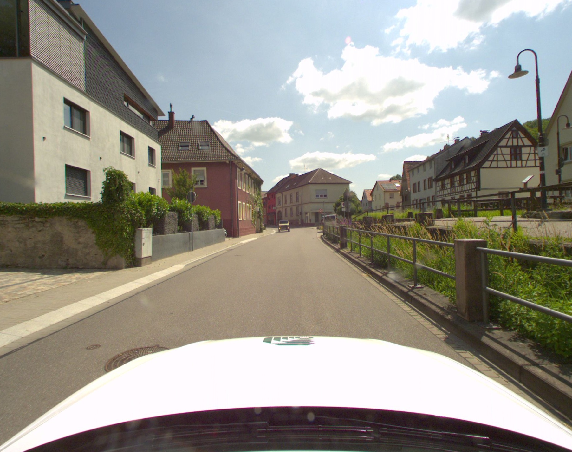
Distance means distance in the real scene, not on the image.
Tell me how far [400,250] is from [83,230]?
9.62 metres

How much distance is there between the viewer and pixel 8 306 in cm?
544

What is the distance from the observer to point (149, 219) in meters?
11.9

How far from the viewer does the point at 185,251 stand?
15.3 meters

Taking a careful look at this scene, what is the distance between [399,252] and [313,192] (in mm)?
55007

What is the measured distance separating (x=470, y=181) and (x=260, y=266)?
36746 millimetres

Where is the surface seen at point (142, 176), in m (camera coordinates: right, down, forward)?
(-9.56, -3.27, 20.38)

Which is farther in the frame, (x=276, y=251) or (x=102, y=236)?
(x=276, y=251)

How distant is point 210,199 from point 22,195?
704 inches

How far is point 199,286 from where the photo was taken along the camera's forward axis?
7.24 meters

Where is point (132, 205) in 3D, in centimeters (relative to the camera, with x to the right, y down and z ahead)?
(-509, -67, 1014)

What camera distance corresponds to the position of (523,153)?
35.7 meters

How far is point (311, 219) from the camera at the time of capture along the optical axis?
6277 cm

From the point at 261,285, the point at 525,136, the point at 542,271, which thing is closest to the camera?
the point at 542,271

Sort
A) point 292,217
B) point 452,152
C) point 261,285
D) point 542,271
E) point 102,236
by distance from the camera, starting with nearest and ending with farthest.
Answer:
point 542,271 < point 261,285 < point 102,236 < point 452,152 < point 292,217

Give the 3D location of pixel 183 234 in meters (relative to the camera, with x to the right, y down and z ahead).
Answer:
(-5.02, 0.42, 15.08)

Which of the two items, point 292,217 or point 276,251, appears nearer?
point 276,251

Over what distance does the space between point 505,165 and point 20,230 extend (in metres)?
43.1

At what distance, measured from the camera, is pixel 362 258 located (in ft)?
36.1

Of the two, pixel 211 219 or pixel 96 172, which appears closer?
pixel 96 172

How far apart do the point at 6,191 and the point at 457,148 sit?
5198 centimetres

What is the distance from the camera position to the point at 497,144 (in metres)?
35.4

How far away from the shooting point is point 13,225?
916cm
